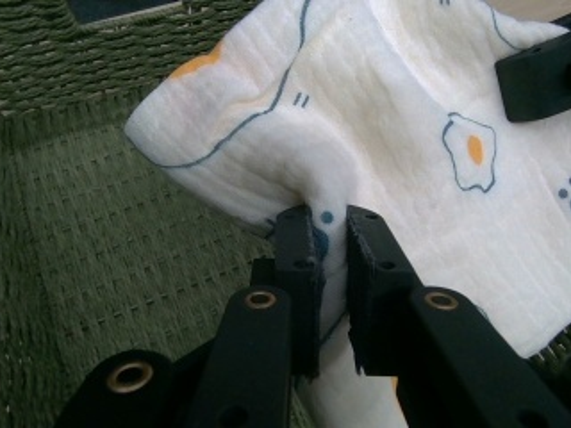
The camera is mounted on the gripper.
What distance separates the spot at (223, 252) from the camera? Reply in plain English.
Answer: Estimated at 28.7 cm.
For this photo, is the cloth @ (413, 152) or the spot at (77, 81) closer to the camera? Reply in plain English.
Answer: The cloth @ (413, 152) is the nearer one.
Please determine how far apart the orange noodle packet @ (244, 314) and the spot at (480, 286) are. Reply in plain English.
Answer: I can't find the orange noodle packet in this picture.
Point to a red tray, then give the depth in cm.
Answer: No red tray in view, so I can't say.
